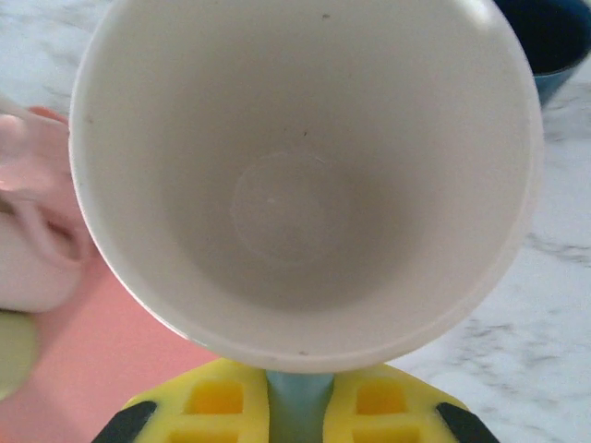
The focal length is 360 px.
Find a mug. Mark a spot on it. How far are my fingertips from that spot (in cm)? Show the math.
Where the fingertips would meet: pixel (297, 364), depth ~ 9.3 cm
Mug: pixel (307, 174), depth ~ 13.8 cm
Forward = object depth - fingertip depth = 13.8 - 9.3 = 4.5 cm
Right of the fingertips ~ 0.4 cm
Down from the fingertips ~ -5.5 cm
Total distance = sqrt(forward**2 + right**2 + down**2) = sqrt(4.5**2 + 0.4**2 + (-5.5)**2) = 7.1 cm
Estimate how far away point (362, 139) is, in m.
0.112
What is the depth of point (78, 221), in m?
0.319
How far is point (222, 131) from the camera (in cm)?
10.8
